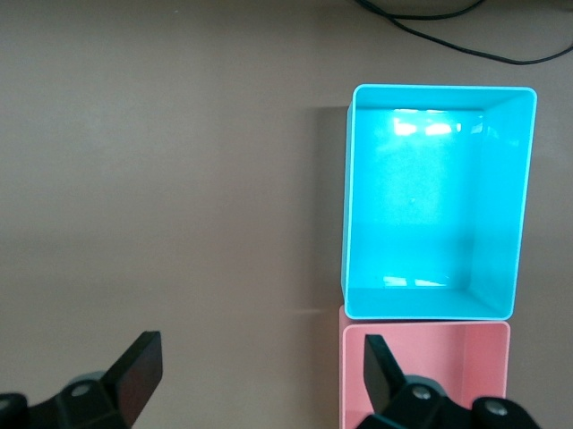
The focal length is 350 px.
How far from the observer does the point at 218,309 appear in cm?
58.9

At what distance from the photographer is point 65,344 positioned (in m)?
0.597

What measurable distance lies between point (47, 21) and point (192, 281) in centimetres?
46.2

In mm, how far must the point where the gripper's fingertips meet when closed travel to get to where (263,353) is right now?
472

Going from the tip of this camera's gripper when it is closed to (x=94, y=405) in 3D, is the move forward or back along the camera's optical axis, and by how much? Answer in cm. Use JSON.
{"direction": "back", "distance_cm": 6.4}

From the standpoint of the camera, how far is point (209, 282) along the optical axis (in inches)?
22.92

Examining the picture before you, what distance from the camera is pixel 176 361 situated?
60.1cm

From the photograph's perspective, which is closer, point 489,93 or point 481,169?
point 489,93

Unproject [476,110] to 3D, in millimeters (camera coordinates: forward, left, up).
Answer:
(544, -298, 167)

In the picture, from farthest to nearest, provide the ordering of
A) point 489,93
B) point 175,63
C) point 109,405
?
point 175,63 → point 489,93 → point 109,405

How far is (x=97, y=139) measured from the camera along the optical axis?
55.0 centimetres

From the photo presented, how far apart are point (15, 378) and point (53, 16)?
609 mm

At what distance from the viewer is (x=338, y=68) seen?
0.535 m

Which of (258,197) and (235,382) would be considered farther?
(235,382)

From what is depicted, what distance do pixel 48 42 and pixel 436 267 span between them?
0.715 meters

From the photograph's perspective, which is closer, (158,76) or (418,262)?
(158,76)

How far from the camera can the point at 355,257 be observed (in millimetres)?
578

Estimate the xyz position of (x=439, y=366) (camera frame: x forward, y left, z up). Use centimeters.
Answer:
(60.0, -26.2, -26.4)

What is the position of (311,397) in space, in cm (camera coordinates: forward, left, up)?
(61.1, -4.0, -32.2)

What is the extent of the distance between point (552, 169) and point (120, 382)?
2.197 feet

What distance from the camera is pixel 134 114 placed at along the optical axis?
0.544m

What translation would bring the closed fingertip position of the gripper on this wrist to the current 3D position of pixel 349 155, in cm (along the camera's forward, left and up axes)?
(31.9, -9.6, 14.5)

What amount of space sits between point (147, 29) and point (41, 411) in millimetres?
565

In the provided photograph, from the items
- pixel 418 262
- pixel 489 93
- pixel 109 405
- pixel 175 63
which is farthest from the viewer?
pixel 418 262

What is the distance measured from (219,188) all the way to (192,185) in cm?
4.5

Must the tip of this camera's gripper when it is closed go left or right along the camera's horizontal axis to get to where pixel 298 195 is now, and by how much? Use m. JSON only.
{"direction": "right", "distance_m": 0.027}

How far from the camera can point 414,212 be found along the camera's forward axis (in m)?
0.567
